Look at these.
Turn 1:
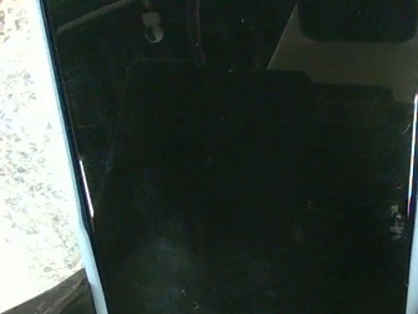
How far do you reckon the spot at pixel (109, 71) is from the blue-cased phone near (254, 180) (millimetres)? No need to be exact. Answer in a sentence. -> The spot at pixel (109, 71) and the blue-cased phone near (254, 180) sit about 39 mm from each other.
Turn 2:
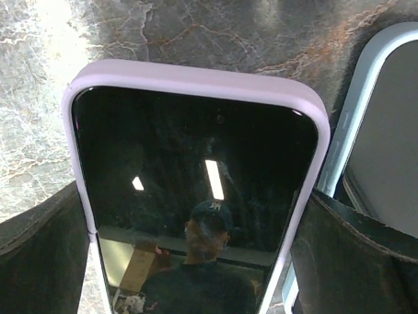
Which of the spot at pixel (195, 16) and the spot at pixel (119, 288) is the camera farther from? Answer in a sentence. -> Of the spot at pixel (195, 16) and the spot at pixel (119, 288), the one sitting further away is the spot at pixel (119, 288).
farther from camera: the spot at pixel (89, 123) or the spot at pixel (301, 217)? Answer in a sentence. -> Given the spot at pixel (89, 123) and the spot at pixel (301, 217), the farther one from the lens is the spot at pixel (301, 217).
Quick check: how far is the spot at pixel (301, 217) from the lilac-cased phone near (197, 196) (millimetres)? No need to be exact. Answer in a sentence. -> From the spot at pixel (301, 217) to the lilac-cased phone near (197, 196) it is 35 mm.
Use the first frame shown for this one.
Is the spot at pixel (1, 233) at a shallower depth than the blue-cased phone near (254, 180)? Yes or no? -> no
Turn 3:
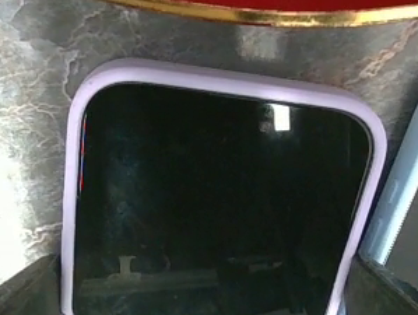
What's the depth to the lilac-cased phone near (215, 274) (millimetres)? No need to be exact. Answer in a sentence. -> The camera is separated from the lilac-cased phone near (215, 274) by 143 mm.
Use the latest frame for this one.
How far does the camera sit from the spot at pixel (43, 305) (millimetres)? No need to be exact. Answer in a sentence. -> The camera is separated from the spot at pixel (43, 305) by 123 mm.
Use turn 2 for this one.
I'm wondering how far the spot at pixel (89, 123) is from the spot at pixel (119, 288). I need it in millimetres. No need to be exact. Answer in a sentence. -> The distance of the spot at pixel (119, 288) from the spot at pixel (89, 123) is about 79 mm.
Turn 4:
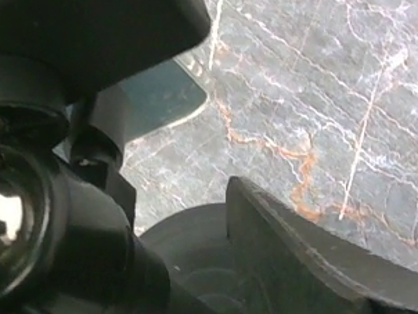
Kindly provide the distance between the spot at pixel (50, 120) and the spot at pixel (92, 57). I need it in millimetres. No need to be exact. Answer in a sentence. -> The spot at pixel (92, 57) lies at a distance from the spot at pixel (50, 120) of about 11 mm.
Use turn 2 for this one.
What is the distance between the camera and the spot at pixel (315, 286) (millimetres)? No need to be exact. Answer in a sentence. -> Looking through the camera, the spot at pixel (315, 286) is about 111 mm away.
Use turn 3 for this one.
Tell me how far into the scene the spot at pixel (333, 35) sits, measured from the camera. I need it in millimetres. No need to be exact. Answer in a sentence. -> Looking through the camera, the spot at pixel (333, 35) is about 134 mm away.
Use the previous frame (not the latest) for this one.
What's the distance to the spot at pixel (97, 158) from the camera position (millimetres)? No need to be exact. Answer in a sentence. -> The camera is separated from the spot at pixel (97, 158) by 127 mm.
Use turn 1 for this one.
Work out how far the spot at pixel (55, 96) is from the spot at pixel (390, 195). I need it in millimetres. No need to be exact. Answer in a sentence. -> Measured in 3D, the distance from the spot at pixel (55, 96) to the spot at pixel (390, 195) is 77 mm.
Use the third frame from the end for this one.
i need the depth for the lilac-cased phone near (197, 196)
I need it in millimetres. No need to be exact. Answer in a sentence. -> The camera sees the lilac-cased phone near (197, 196) at a depth of 116 mm.
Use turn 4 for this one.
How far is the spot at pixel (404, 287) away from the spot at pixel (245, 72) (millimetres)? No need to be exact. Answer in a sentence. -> In the real scene, the spot at pixel (404, 287) and the spot at pixel (245, 72) are separated by 201 mm, point to point.
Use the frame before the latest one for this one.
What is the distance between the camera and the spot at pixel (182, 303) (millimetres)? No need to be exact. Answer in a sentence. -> The distance from the camera to the spot at pixel (182, 303) is 145 mm.
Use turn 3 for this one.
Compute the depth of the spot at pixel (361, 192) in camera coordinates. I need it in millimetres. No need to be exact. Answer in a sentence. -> The spot at pixel (361, 192) sits 136 mm from the camera.
